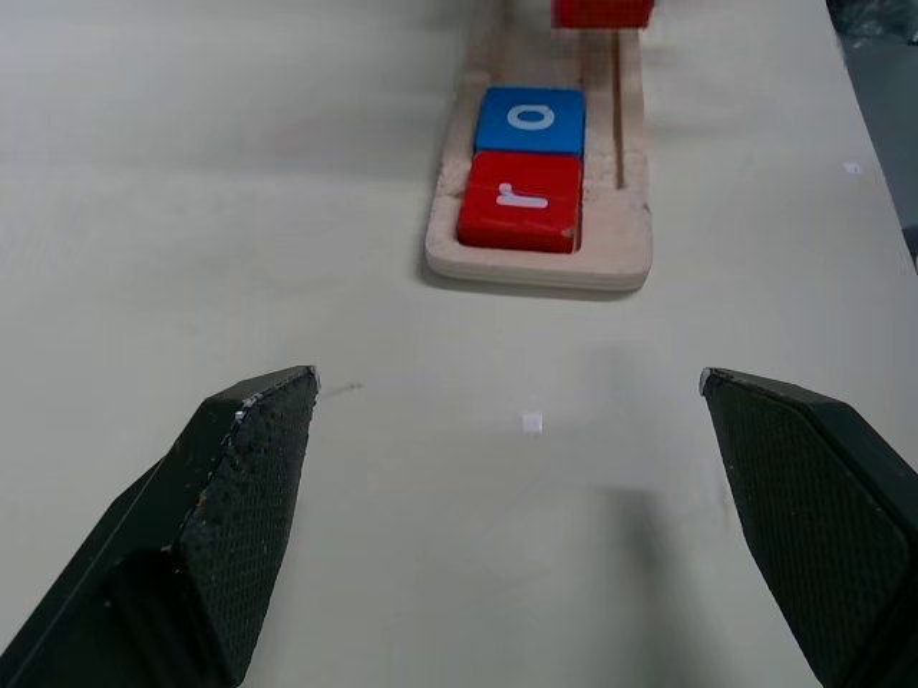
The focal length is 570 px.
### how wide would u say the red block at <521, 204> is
1.2 inches

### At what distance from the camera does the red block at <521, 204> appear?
6.0 inches

